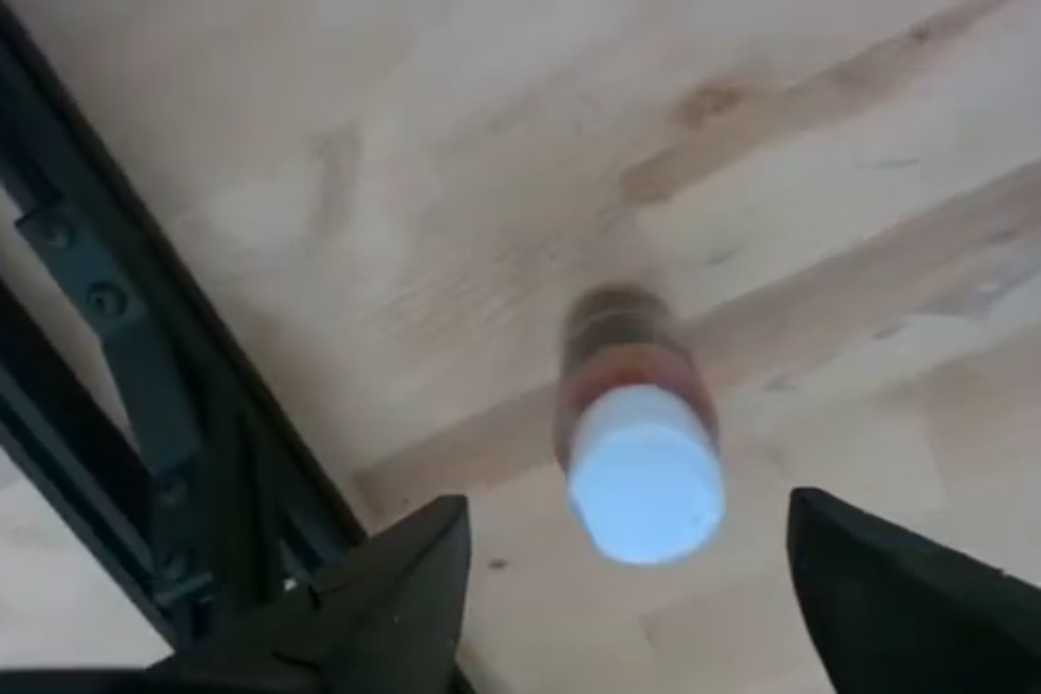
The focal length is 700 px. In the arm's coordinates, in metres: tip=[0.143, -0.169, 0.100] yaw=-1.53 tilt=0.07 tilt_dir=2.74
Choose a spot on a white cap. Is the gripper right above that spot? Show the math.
White cap: at (647, 495)
Going straight down, the gripper lands at: (621, 478)
Offset right in the picture ≈ 0.005 m
Offset up in the picture ≈ -0.003 m
Picture right, in the arm's axes = (cos(yaw), sin(yaw)) = (cos(-1.53), sin(-1.53)) = (0.041, -0.999)
Picture up, in the arm's axes = (-sin(yaw), cos(yaw)) = (0.999, 0.041)
Move = offset right · picture right + offset up · picture up = 0.005 · (0.041, -0.999) + (-0.003) · (0.999, 0.041) = (-0.003, -0.005) m
Target = tip + move = (0.143, -0.169) + (-0.003, -0.005) = (0.140, -0.174) m
Length of the move = √((-0.003)² + (-0.005)²) = 0.006 m
Lined up (within 0.02 m)? 0.006 < 0.02, so yes
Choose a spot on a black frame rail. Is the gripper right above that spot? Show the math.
Black frame rail: at (204, 510)
Going straight down, the gripper lands at: (621, 478)
Offset right in the picture ≈ -0.101 m
Offset up in the picture ≈ -0.035 m
Picture right, in the arm's axes = (cos(yaw), sin(yaw)) = (cos(-1.53), sin(-1.53)) = (0.041, -0.999)
Picture up, in the arm's axes = (-sin(yaw), cos(yaw)) = (0.999, 0.041)
Move = offset right · picture right + offset up · picture up = -0.101 · (0.041, -0.999) + (-0.035) · (0.999, 0.041) = (-0.039, 0.099) m
Target = tip + move = (0.143, -0.169) + (-0.039, 0.099) = (0.104, -0.070) m
Length of the move = √((-0.039)² + 0.099²) = 0.106 m
Lined up (within 0.02 m)? 0.106 ≥ 0.02, so no
